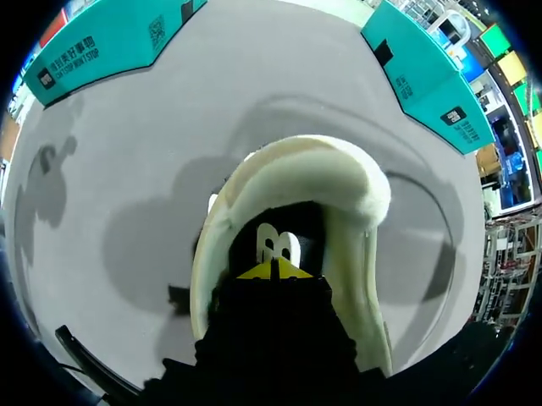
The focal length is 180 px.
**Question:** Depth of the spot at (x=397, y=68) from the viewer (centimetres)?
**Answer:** 21.5 cm

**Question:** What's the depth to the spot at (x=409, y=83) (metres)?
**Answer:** 0.199 m

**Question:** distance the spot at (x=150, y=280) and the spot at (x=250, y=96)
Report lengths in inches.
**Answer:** 8.2 in

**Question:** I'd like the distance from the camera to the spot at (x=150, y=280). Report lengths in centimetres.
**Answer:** 11.7 cm

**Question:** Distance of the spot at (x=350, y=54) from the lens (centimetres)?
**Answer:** 23.6 cm

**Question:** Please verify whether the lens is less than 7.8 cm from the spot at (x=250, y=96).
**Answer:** no

